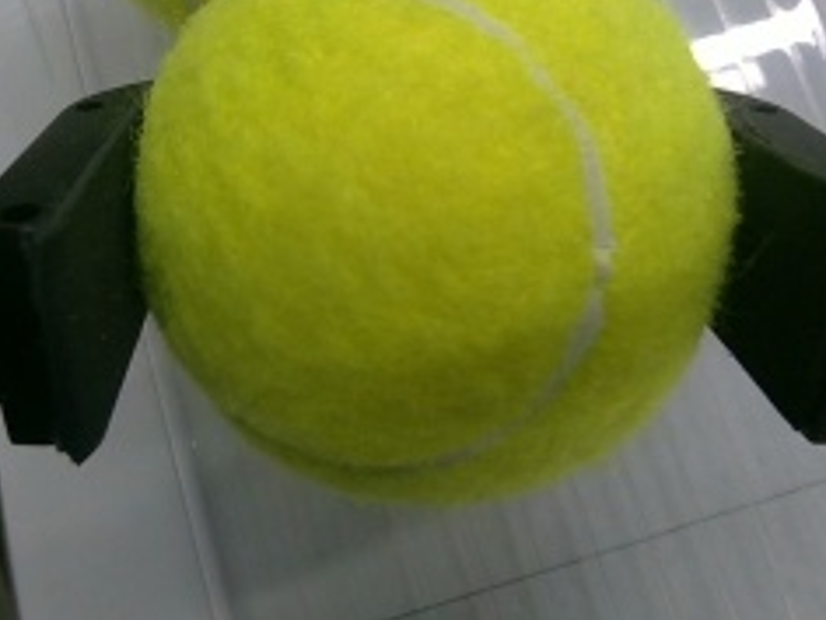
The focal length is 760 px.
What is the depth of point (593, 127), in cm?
7.3
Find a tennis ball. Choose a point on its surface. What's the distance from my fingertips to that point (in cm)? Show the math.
Where the fingertips would meet: at (400, 170), depth ≈ 10.8 cm
Tennis ball: at (435, 166), depth ≈ 7.2 cm
Forward = object depth - fingertip depth = 7.2 - 10.8 = -3.6 cm
Right of the fingertips ≈ 0.2 cm
Down from the fingertips ≈ 0.1 cm
Total distance = √(forward² + right² + down²) = √((-3.6)² + 0.2² + 0.1²) = 3.6 cm
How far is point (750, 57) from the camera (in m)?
0.16
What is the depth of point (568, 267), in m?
0.07
